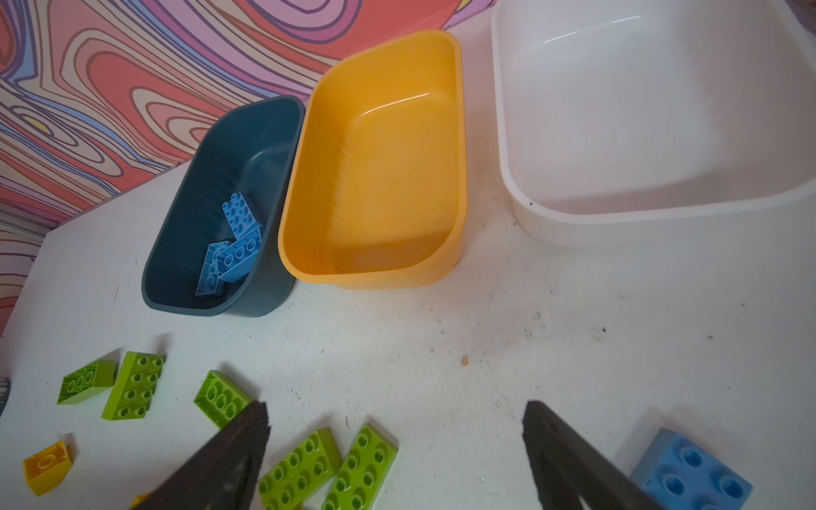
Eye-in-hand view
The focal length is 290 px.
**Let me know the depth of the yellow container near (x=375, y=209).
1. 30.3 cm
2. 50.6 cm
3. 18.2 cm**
1. 30.3 cm

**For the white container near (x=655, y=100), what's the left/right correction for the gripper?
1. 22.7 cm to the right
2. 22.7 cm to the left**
1. 22.7 cm to the right

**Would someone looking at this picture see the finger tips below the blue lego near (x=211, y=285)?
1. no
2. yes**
2. yes

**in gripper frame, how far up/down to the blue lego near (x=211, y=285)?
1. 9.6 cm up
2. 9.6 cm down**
2. 9.6 cm down

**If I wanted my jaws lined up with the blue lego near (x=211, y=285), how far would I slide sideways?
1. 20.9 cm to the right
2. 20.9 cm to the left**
2. 20.9 cm to the left

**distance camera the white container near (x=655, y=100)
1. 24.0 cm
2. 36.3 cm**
1. 24.0 cm

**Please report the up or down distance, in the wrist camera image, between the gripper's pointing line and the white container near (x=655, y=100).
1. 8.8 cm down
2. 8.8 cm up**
2. 8.8 cm up

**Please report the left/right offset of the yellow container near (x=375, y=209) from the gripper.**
1.4 cm to the left

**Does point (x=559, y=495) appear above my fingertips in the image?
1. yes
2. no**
2. no

